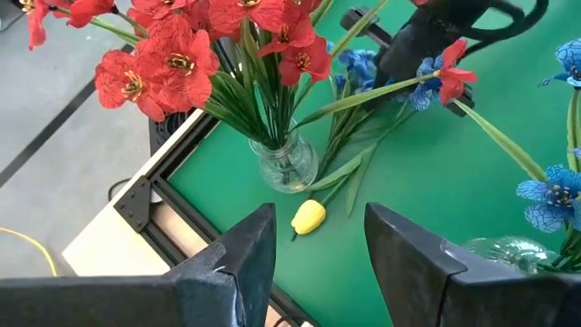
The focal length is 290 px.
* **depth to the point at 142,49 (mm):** 120
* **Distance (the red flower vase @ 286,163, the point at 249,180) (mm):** 114
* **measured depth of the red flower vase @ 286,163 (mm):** 318
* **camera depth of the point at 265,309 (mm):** 86
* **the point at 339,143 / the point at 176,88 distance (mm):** 299
